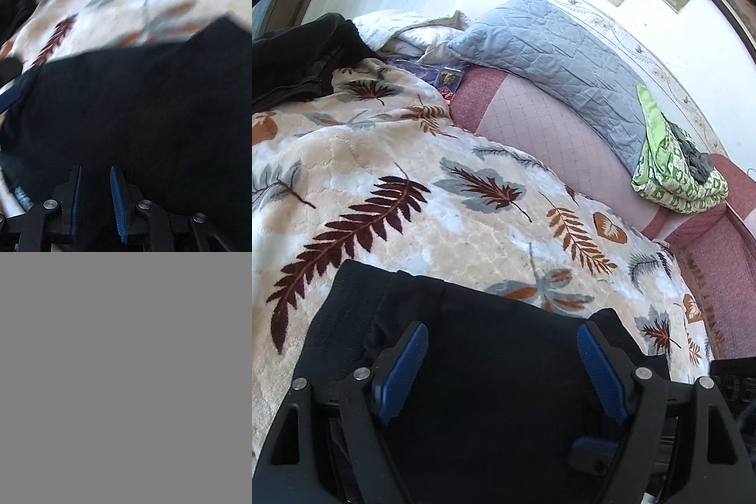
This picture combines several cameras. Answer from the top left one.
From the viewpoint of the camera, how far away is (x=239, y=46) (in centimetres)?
11.5

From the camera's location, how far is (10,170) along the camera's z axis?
17.2cm

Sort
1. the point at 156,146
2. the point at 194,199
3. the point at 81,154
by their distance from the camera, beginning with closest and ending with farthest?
the point at 194,199, the point at 156,146, the point at 81,154

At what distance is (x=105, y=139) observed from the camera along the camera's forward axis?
0.14 m

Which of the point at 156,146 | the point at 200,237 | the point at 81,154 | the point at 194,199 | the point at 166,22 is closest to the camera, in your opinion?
the point at 200,237

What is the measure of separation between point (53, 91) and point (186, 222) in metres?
0.17

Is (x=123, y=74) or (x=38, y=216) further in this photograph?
(x=123, y=74)

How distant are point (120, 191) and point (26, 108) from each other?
15.9cm

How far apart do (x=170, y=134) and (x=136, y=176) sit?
36 mm

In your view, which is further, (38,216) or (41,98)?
(41,98)

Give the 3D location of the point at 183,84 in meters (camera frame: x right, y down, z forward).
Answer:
(0.043, -0.030, 0.125)

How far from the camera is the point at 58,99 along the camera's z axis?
172mm

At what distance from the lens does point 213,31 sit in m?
0.13

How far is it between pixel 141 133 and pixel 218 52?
0.09 m

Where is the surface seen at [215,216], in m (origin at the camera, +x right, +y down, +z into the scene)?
(0.057, 0.054, 0.090)

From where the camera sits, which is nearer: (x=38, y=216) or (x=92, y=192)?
(x=38, y=216)

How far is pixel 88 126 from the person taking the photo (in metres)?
0.15

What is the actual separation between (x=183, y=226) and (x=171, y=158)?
5.0cm

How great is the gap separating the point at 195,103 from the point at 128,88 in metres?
0.06

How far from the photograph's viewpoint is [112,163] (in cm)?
12.8

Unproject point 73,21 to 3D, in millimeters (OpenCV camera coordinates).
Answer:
(-87, -189, 273)

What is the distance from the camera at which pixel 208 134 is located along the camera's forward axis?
0.11 m

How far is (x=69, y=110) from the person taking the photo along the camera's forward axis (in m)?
0.16
